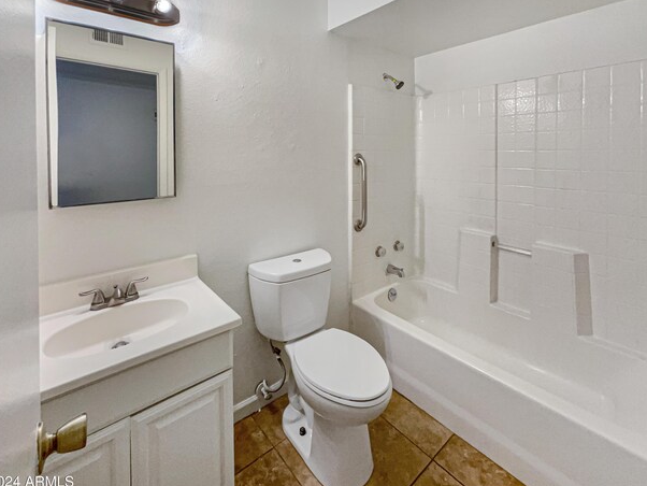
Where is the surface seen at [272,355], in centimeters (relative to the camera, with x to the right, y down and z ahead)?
(-28, 63, 202)

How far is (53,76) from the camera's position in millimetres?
1243

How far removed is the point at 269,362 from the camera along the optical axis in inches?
79.2

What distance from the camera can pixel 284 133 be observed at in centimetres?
189

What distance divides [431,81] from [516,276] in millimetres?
1435

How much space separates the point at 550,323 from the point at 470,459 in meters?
0.90

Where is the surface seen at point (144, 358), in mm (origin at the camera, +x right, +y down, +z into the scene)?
(-521, 338, 1059)

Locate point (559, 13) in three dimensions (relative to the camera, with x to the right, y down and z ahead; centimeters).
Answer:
(120, -117, 183)

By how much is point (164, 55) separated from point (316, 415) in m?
1.64

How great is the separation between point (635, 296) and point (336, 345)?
1.49 meters

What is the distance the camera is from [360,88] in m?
2.21

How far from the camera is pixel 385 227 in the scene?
2514mm

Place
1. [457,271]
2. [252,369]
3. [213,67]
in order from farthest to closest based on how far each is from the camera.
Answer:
1. [457,271]
2. [252,369]
3. [213,67]

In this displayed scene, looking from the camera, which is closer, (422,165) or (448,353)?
(448,353)

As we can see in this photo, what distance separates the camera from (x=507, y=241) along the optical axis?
7.30 feet

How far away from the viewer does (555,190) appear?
1.98 metres

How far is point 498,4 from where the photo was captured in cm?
175

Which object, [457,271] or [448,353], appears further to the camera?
[457,271]

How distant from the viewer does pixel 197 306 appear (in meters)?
1.37

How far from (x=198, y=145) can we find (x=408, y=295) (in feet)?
5.82

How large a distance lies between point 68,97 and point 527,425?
2.18 meters

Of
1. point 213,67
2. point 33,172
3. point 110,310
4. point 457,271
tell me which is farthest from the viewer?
point 457,271

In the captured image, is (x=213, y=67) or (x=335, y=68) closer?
(x=213, y=67)
